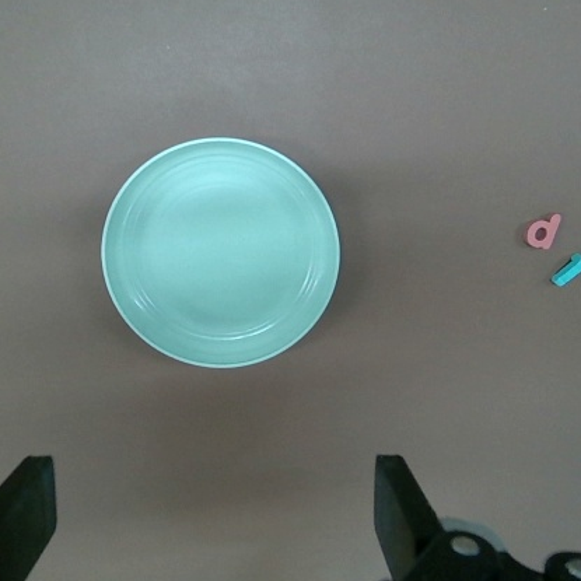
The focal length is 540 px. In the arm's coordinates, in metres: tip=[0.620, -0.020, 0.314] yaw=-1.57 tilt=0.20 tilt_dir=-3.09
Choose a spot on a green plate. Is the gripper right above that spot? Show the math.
Green plate: at (220, 252)
Spot straight below the gripper: (233, 229)
Error right in the picture ≈ -0.012 m
Error up in the picture ≈ -0.020 m
Picture right, in the arm's axes = (cos(yaw), sin(yaw)) = (cos(-1.57), sin(-1.57)) = (0.001, -1.000)
Picture up, in the arm's axes = (-sin(yaw), cos(yaw)) = (1.000, 0.001)
Move = error right × picture right + error up × picture up = -0.012 × (0.001, -1.000) + (-0.020) × (1.000, 0.001) = (-0.020, 0.012) m
New position = tip + move = (0.620, -0.020) + (-0.020, 0.012) = (0.600, -0.008) m
Length of the move = √((-0.020)² + 0.012²) = 0.023 m
Lined up (within 0.02 m)? 0.023 ≥ 0.02, so no
